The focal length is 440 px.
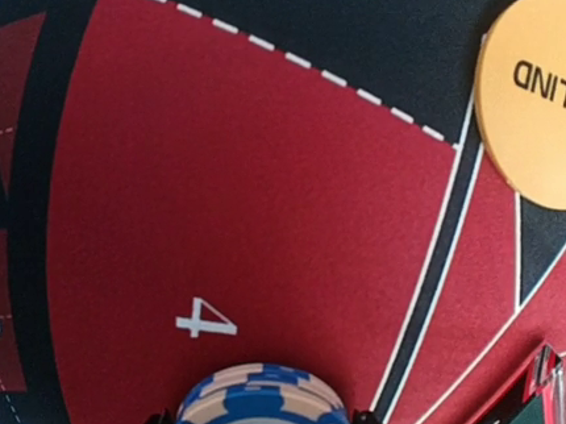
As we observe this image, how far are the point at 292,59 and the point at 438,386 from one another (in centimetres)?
8.3

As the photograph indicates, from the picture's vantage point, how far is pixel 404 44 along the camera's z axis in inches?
3.19

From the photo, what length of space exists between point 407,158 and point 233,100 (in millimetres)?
36

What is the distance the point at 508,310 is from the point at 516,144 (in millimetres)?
40

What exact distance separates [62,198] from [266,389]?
5.6 cm

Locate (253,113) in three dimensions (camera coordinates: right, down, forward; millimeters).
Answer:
(-6, -19, 83)

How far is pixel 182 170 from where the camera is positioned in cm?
8.4

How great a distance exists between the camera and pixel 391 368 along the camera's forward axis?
3.84 inches

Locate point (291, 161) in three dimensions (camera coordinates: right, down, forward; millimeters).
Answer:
(2, -10, 85)

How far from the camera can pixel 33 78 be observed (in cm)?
7.8

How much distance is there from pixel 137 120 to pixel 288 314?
50 mm

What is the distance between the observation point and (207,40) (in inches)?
3.10

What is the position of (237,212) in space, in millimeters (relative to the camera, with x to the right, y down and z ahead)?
(-9, 0, 87)

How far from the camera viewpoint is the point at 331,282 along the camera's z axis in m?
0.091

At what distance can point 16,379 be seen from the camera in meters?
0.094

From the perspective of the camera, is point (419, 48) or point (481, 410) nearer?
point (419, 48)

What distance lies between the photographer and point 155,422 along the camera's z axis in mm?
85

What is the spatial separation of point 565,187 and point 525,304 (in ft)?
0.097

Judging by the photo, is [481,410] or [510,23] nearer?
[510,23]

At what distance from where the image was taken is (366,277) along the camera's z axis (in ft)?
0.301

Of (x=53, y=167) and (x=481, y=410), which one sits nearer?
(x=53, y=167)
